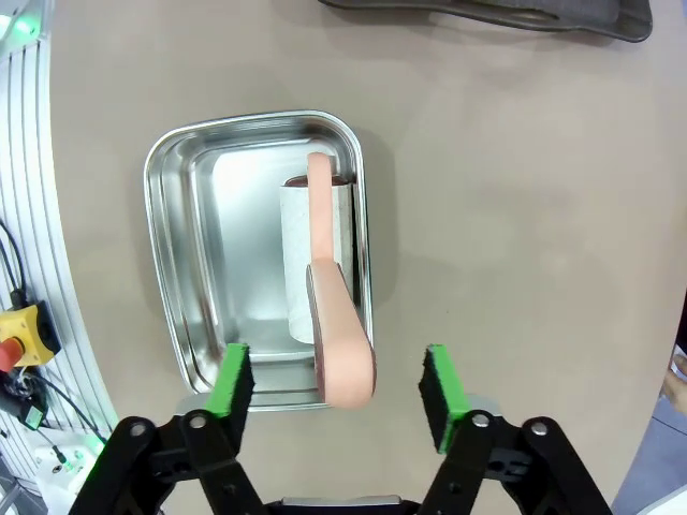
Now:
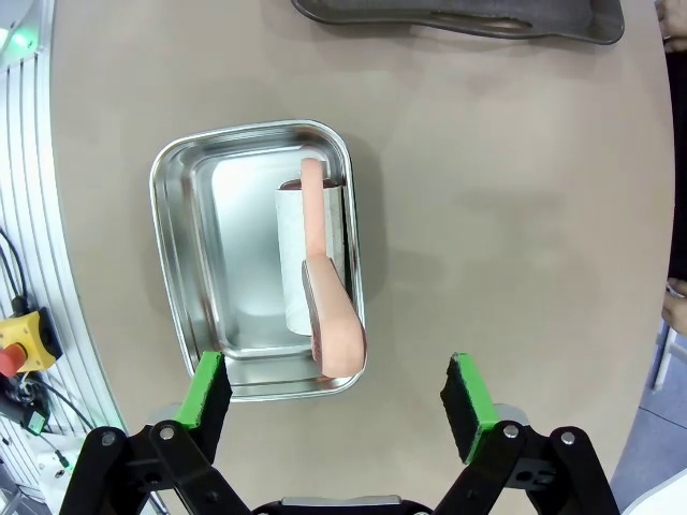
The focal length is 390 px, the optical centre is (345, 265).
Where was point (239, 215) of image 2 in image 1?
[242, 212]
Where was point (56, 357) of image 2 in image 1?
[54, 352]
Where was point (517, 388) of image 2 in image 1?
[530, 401]
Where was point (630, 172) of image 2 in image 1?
[655, 177]
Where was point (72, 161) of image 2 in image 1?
[67, 152]
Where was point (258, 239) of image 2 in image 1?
[261, 239]
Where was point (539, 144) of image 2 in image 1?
[563, 144]
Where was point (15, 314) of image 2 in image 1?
[14, 308]
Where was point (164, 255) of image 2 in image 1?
[158, 253]
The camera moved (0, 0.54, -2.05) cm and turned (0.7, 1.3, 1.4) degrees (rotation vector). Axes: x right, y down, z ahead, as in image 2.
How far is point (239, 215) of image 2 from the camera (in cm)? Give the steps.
Match in image 1: (242, 212)
Lens distortion: small
Without the rotation = (242, 212) rotated by (-0.7, -1.3, -1.4) degrees = (231, 219)
Parallax in x = 231 - 239 = -8 px, too small to triangulate
Depth by eye ≈ 28.5 cm
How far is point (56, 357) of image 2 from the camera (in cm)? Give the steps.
Match in image 1: (54, 352)
Lens distortion: too large to triangulate
Depth by eye ≈ 44.1 cm
